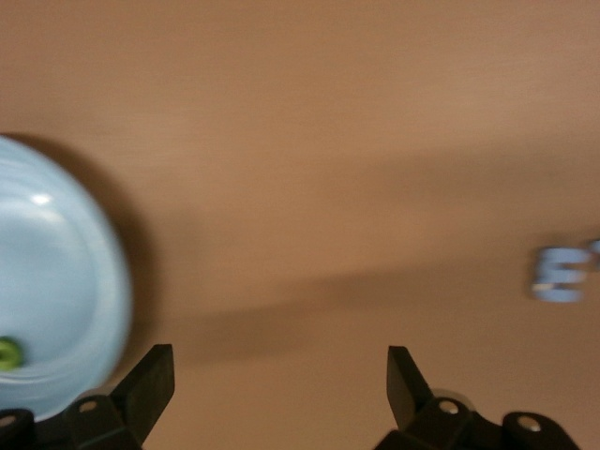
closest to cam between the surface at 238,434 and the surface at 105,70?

The surface at 105,70

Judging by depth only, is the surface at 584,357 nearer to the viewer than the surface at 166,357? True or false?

False

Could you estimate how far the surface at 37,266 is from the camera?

Around 24.9 centimeters

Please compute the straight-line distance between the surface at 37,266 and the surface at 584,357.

Around 38.9 centimeters

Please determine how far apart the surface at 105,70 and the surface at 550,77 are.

Around 27.9 centimeters

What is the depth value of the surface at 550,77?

Around 22.3 centimeters

